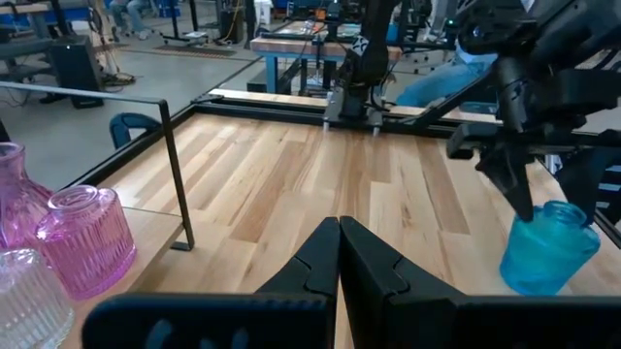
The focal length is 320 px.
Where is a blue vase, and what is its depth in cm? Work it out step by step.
Location: (553, 245)
Endpoints: (507, 284), (579, 209)
Apparent span = √((579 − 507)² + (284 − 209)²) = 104 px
Real span ≈ 10.5 cm
Distance from the camera = focal length × real span / apparent span = 320 × 10.5 / 104 = 32.3 cm
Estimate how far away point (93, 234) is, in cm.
24.9
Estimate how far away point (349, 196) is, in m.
0.476
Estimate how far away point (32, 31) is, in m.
3.273
